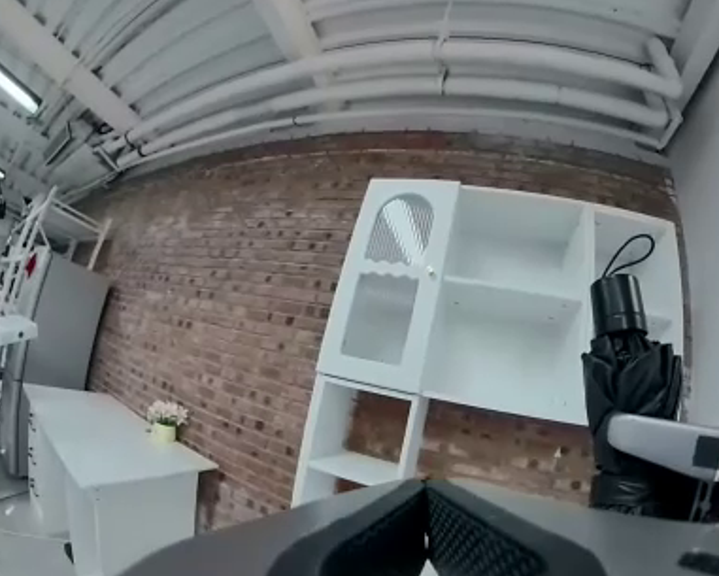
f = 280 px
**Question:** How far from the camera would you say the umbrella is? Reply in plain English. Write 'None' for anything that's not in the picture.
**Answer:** Depth: 12.5 cm.

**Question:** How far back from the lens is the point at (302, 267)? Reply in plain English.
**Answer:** It's 129.0 cm away.

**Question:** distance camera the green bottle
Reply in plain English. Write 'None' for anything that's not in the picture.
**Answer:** None

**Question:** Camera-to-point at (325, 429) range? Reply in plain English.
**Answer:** Its depth is about 76.6 cm.

